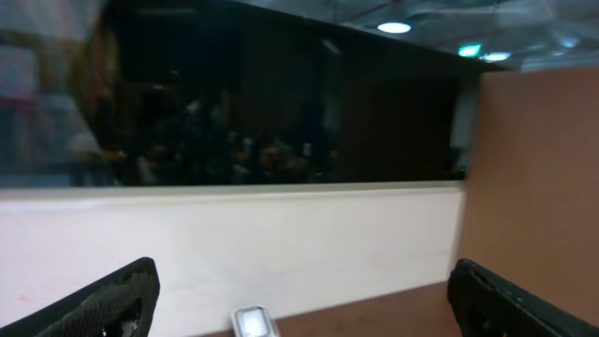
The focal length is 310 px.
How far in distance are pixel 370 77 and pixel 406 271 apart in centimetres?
65.4

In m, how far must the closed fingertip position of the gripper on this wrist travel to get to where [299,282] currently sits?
0.813

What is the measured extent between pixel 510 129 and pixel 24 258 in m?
1.271

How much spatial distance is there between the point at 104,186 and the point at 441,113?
0.977 meters

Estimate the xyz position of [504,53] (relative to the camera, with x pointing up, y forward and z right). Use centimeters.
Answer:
(42.1, 109.8, 74.3)

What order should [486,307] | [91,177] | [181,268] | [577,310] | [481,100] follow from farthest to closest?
[481,100] > [577,310] > [181,268] > [91,177] > [486,307]

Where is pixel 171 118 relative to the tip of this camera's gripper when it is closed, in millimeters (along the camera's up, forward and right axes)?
(147, 581, -288)

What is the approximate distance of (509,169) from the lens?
93.5cm

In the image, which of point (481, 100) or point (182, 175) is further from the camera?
point (481, 100)

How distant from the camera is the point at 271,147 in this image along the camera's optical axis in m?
0.785

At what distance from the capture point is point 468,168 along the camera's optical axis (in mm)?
1061

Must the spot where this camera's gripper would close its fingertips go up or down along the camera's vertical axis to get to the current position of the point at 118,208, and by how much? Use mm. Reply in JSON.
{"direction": "down", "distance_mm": 49}

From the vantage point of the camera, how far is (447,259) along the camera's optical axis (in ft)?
3.631

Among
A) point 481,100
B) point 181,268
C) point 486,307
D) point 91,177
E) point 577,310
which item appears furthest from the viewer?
point 481,100

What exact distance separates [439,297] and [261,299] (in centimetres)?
61.8

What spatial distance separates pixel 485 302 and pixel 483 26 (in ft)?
4.051

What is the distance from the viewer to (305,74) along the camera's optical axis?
79.2 cm

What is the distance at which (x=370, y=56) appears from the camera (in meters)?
0.864

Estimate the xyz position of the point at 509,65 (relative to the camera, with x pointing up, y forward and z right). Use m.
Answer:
(0.363, 1.059, 0.733)

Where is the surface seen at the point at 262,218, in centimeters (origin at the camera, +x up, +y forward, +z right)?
(-12.6, 77.4, -9.8)

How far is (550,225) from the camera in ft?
2.739

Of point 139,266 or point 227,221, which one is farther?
point 227,221

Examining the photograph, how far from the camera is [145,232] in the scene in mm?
665

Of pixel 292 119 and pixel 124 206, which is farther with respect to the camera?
pixel 292 119

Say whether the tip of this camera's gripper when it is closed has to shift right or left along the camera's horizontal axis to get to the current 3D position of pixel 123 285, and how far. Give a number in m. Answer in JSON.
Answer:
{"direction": "left", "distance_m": 0.045}

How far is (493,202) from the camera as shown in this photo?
3.206 ft

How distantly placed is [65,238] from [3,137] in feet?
0.720
